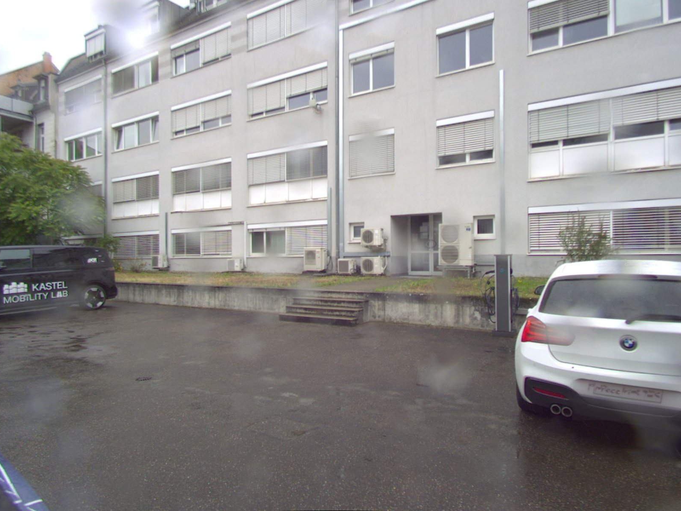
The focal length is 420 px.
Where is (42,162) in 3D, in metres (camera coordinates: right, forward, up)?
(-15.71, 22.18, 4.74)

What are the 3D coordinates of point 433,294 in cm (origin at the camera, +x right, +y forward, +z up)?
(193, 889, -80)

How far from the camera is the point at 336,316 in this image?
9.37 m

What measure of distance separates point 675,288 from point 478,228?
10.9m

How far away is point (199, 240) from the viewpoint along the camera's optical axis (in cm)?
2059

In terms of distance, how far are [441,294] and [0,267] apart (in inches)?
414

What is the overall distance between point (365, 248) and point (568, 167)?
7.01 metres

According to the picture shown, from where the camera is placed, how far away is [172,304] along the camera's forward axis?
13.2 m

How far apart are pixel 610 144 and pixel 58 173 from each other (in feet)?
79.2

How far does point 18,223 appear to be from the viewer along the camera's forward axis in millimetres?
22966

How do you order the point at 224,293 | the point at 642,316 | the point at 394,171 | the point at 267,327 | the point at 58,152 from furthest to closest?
the point at 58,152
the point at 394,171
the point at 224,293
the point at 267,327
the point at 642,316

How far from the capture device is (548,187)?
1271cm

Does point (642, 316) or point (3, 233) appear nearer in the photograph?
point (642, 316)

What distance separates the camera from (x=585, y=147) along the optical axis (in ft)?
40.5

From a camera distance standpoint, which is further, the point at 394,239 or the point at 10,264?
the point at 394,239

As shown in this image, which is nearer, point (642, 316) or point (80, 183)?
point (642, 316)

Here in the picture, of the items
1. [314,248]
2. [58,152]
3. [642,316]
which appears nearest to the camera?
[642,316]

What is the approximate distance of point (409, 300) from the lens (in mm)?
9125

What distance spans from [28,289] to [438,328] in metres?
10.4

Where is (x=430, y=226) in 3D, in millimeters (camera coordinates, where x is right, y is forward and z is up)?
(3414, 16197, 1085)

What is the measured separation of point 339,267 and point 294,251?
102 inches

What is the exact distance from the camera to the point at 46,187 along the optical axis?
21.8 metres

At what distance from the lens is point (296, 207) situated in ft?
57.3
